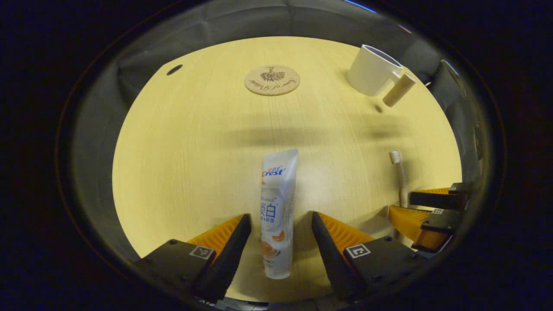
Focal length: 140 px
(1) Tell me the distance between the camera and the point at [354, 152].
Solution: 16.8 cm
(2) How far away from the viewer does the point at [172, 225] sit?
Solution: 13.7 cm
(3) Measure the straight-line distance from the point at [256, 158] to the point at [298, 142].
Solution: 5.7 cm
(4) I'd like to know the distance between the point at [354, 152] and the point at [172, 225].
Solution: 28.9 cm
